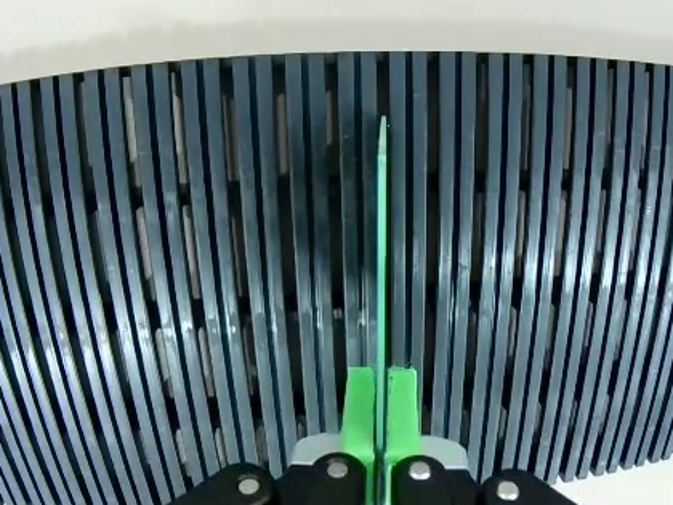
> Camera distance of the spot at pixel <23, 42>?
18 cm
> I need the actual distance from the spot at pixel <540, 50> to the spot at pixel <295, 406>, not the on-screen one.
16 cm
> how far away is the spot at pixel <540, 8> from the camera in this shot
19 cm
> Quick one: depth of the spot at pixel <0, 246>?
18 cm
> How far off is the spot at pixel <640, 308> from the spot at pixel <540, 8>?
12 cm
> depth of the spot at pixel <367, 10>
18 cm
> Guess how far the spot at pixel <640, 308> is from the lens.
20 cm
